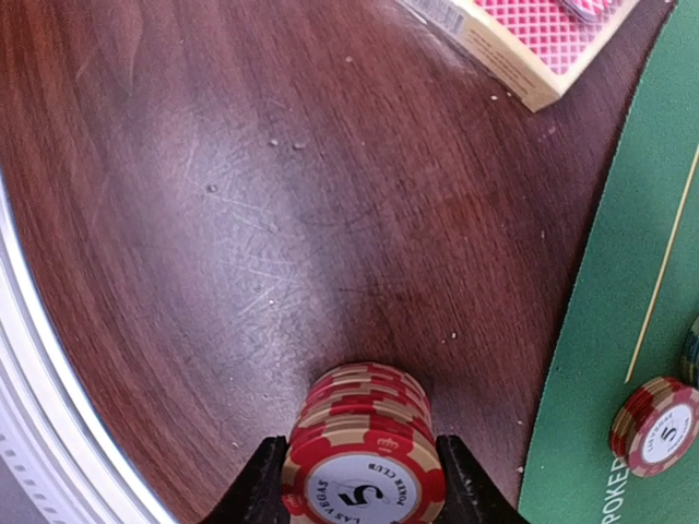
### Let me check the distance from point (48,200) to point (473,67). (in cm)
Roughly 16.3 cm

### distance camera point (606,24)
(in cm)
Roughly 7.3 cm

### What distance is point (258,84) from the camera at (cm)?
Roughly 10.2 cm

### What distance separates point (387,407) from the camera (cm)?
Roughly 8.4 cm

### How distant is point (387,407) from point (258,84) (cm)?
Roughly 9.8 cm

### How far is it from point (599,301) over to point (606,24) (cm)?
Roughly 8.6 cm

